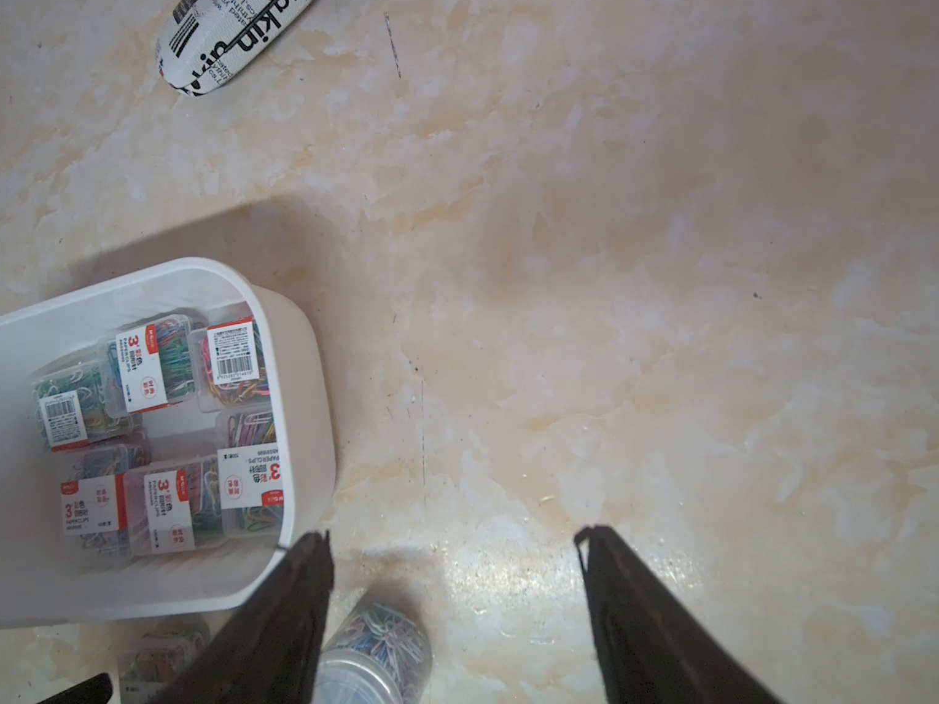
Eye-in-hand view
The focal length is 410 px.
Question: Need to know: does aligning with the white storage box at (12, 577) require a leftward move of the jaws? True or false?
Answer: True

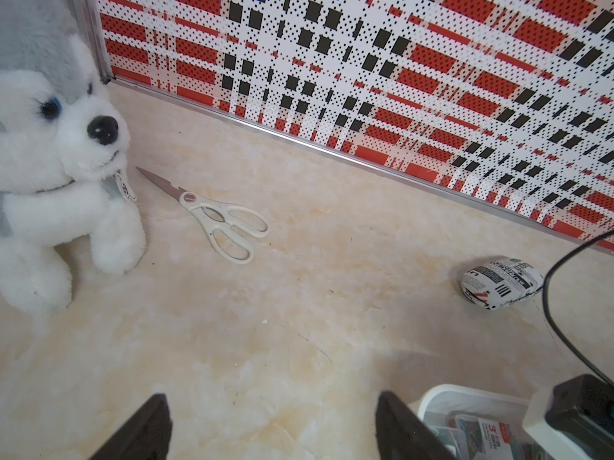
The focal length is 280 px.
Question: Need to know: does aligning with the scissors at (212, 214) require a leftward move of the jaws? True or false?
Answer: True

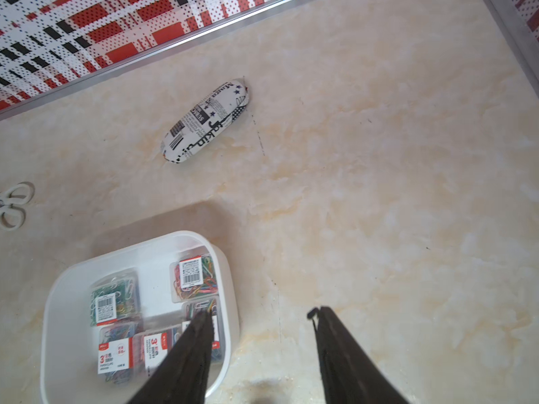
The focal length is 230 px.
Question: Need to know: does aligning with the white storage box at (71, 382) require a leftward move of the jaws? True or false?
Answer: True

